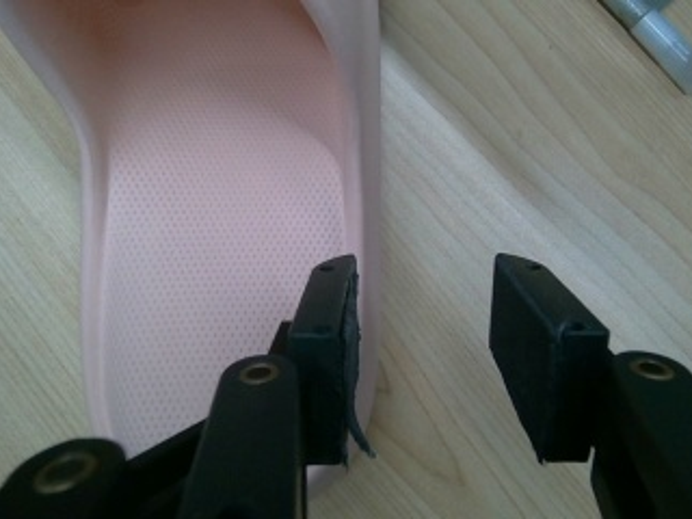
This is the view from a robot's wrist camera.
I'm trying to figure out if pixel (150, 351) or pixel (554, 200) is closer to the camera. Which? Return JSON. Answer: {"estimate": "pixel (150, 351)"}
distance from camera to the rack @ (682, 61), in cm? Return JSON. Answer: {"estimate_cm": 17.3}
How much distance separates the camera from pixel (543, 217), in cm? Return JSON. Answer: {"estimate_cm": 17.2}
